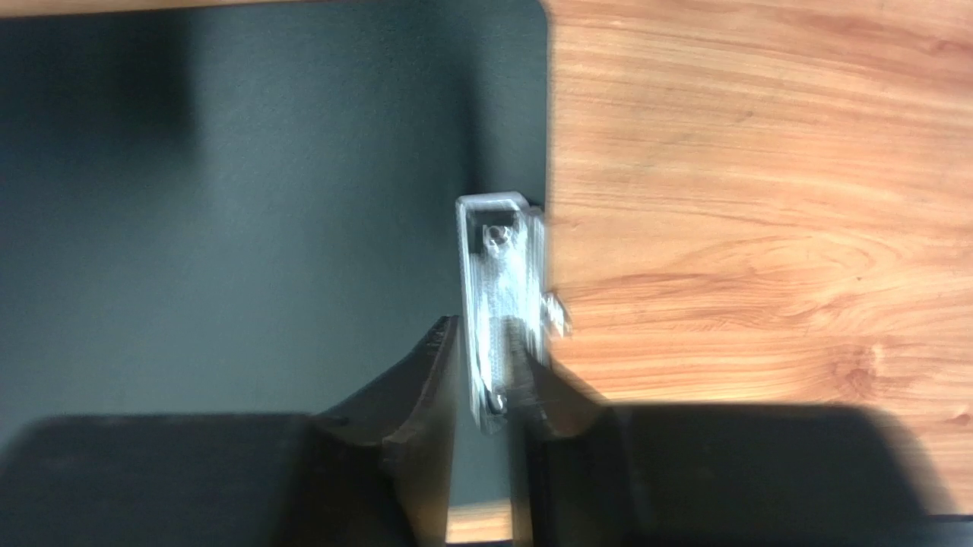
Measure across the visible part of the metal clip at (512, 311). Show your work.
Real size: about 3.9 cm
Opposite edges: (465, 315), (562, 307)
Apparent size = sqrt((562 - 465)^2 + (315 - 307)^2) = 97 px
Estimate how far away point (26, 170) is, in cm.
14.5
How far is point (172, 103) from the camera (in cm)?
14.1
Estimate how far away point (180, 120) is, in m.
0.144
